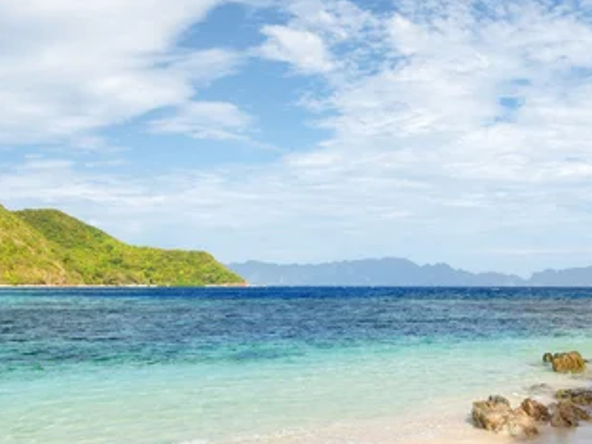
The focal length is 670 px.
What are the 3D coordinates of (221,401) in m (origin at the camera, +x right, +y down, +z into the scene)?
(-2.09, 5.11, 19.83)

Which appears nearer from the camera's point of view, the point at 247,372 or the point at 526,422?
the point at 526,422

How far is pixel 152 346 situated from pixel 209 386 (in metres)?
14.7

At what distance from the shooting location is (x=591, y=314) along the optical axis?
64591 millimetres

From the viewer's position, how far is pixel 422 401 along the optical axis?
19637mm

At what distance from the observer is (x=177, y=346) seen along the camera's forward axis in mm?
36408

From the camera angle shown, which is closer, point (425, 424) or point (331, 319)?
point (425, 424)

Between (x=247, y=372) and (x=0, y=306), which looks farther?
(x=0, y=306)

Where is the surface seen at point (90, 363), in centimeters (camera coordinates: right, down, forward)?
(-847, 583, 2921)

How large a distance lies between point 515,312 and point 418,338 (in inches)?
1204

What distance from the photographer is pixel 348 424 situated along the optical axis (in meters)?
16.8

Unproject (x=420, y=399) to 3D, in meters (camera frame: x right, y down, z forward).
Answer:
(3.70, 5.21, 19.94)

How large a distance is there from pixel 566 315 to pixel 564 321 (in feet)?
27.4

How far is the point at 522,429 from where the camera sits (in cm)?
1557

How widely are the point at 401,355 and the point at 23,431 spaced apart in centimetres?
1816

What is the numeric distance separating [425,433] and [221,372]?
11.6 meters

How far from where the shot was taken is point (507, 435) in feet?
50.8

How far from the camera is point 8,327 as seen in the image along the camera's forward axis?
49405 millimetres

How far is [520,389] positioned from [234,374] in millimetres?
10205

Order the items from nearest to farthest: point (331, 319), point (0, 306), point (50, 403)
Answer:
point (50, 403) → point (331, 319) → point (0, 306)

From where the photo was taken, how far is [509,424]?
1578 centimetres

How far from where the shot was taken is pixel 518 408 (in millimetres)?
17092

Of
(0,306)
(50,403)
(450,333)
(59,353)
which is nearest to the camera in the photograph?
(50,403)
